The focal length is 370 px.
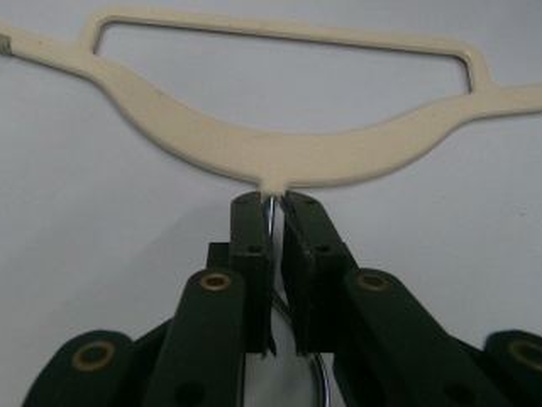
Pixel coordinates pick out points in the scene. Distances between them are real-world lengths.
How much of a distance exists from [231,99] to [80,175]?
0.059 meters

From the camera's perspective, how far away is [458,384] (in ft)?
0.166

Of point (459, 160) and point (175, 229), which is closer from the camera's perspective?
point (175, 229)

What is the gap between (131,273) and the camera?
104 mm

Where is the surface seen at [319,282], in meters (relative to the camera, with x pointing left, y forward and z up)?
(-0.009, 0.075, -0.016)

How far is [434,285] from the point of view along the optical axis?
11.4 centimetres

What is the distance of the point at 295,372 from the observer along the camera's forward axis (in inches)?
3.39

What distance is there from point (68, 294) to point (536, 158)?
0.161m

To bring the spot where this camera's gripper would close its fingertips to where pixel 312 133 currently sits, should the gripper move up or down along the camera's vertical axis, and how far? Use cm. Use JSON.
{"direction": "up", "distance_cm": 3.2}

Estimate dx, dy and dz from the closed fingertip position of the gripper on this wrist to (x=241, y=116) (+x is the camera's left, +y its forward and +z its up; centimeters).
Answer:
(0.9, 1.7, 3.9)

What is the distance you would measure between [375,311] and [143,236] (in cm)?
7.3

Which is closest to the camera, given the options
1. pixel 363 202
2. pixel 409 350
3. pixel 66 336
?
pixel 409 350

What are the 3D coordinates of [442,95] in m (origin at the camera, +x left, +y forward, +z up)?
(-0.065, 0.145, 0.041)

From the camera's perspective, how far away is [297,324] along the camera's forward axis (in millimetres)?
80

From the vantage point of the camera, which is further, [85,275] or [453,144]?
[453,144]

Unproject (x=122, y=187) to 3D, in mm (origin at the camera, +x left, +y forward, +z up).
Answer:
(48, 115, 5)

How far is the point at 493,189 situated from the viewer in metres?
0.131

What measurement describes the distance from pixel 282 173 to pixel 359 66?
0.226 ft

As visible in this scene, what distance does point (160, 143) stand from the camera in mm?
121

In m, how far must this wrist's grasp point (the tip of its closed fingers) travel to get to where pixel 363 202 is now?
0.033

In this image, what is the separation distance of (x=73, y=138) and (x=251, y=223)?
0.078 meters

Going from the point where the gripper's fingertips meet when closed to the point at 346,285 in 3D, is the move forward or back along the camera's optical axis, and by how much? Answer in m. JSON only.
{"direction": "back", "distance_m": 0.044}

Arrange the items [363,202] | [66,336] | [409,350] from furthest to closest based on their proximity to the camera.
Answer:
[363,202], [66,336], [409,350]

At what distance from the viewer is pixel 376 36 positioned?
5.98 inches

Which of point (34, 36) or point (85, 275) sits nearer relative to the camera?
point (85, 275)

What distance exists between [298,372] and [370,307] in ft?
0.109

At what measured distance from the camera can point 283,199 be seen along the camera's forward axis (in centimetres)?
9.8
